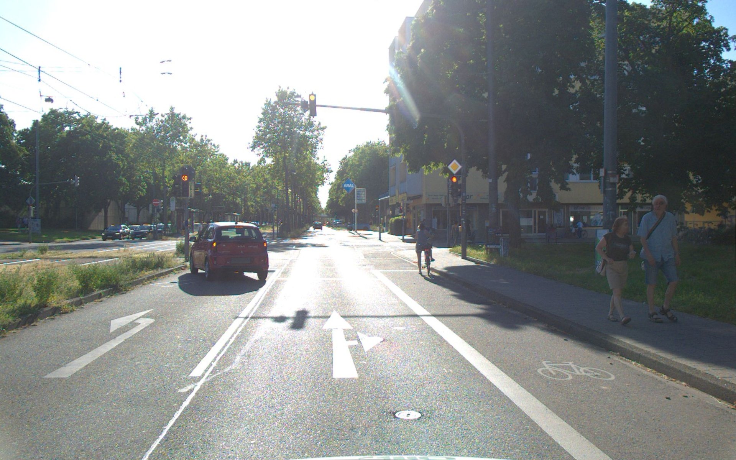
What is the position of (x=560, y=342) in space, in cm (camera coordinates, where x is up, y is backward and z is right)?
(-150, -844, 254)

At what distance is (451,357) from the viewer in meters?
7.29

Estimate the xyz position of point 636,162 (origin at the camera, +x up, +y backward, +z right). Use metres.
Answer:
(2.89, -29.47, 12.51)

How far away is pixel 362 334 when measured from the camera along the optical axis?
871cm

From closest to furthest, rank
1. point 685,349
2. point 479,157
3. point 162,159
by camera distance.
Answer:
point 685,349
point 479,157
point 162,159

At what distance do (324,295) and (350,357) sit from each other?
6100mm

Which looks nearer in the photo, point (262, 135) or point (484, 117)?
point (484, 117)

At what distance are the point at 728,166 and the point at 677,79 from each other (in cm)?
555

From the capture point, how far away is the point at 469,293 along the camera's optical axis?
1401 cm

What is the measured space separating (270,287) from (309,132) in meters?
50.8

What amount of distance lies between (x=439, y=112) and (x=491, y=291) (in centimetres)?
1372

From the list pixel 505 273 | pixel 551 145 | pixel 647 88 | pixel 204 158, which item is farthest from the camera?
pixel 204 158

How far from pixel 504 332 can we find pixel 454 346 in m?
1.50

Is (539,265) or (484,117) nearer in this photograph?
(539,265)

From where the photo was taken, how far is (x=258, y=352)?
24.4ft

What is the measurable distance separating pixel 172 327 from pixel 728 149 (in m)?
23.4

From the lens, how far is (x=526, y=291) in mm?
13161

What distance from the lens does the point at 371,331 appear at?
29.6ft

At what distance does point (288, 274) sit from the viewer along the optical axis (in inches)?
714

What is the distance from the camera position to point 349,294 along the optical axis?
44.2ft

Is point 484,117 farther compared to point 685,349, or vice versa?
point 484,117

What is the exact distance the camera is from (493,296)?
43.8 ft

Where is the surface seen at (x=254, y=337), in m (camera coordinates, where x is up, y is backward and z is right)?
(-1.44, -8.38, -1.61)
